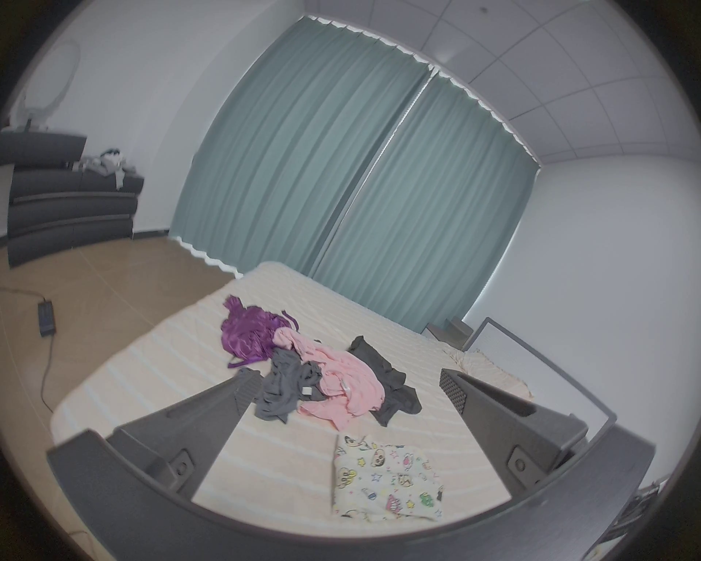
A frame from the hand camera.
Guess how far the spot at (285, 311) is from the lens.
[1] 0.8 m [2] 0.2 m [3] 0.4 m [4] 0.5 m
1
Along the viewing direction, how far away is the spot at (327, 149)?
[1] 3.0 m [2] 1.4 m [3] 0.7 m [4] 6.2 m
2
which of the spot at (466, 179) and the spot at (318, 446) does the camera see from farther away
[1] the spot at (318, 446) [2] the spot at (466, 179)
2
What is the distance between the camera and the spot at (208, 278)?
[1] 1.4 m [2] 2.9 m
1
Is the camera closer to the spot at (439, 133) than to the spot at (405, 389)?
[1] Yes [2] No
2
How far apart are the spot at (285, 311) and the spot at (405, 389) in real space, point to point?
[1] 0.3 m [2] 0.4 m [3] 0.6 m
3
Find the distance between the spot at (208, 278) and the spot at (466, 179).
[1] 1.2 m [2] 0.3 m [3] 0.5 m [4] 2.6 m
4
